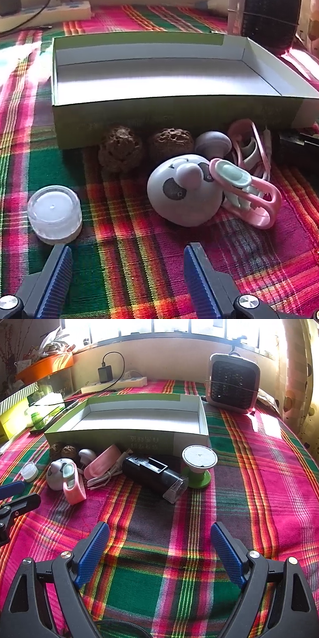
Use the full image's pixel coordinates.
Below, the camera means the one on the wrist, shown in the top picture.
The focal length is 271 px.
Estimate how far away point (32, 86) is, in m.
0.245
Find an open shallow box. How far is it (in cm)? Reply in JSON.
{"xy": [171, 102], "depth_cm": 16.9}
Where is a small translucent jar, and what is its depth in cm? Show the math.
Location: (53, 214)
Opposite edges: (28, 219), (82, 211)
Size in pixels = √((82 − 28)² + (219 − 211)²) = 55 px
Real size ≈ 2.7 cm
Distance from the camera = focal length × real size / size in pixels = 271 × 2.7 / 55 = 13.3 cm
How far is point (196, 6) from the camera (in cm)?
52.4
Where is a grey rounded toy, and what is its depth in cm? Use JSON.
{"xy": [182, 196], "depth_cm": 13.9}
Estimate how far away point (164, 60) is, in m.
0.286
